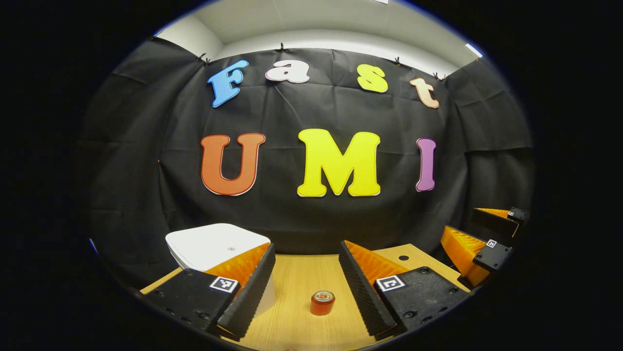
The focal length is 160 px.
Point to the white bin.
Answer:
[216,243]

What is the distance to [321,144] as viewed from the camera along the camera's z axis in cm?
60.9

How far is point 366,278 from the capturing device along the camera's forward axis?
7.4 centimetres

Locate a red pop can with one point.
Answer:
[322,302]

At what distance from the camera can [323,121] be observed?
62.0 centimetres

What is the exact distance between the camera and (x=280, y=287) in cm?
42.6

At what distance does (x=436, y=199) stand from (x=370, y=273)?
2.785 ft

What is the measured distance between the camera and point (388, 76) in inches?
24.94

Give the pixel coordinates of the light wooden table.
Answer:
(302, 273)

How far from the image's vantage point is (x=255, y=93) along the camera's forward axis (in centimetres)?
61.9

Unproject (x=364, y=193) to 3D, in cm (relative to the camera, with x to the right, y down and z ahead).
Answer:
(21.9, 7.0, 61.3)

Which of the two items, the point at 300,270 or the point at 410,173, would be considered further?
the point at 410,173

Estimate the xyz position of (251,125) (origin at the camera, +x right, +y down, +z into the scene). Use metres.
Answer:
(-0.261, -0.268, 0.612)

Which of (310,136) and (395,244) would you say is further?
(395,244)

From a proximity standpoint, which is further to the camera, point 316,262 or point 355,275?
point 316,262

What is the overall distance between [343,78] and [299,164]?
22.22 inches

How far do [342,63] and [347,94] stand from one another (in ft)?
0.885

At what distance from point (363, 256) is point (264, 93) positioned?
79.1cm

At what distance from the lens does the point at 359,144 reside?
0.616m

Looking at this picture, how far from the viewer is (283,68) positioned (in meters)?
0.627
